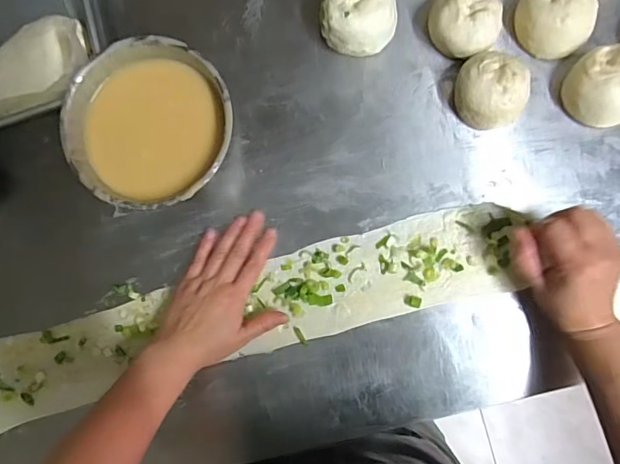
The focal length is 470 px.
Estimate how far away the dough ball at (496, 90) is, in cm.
48.9
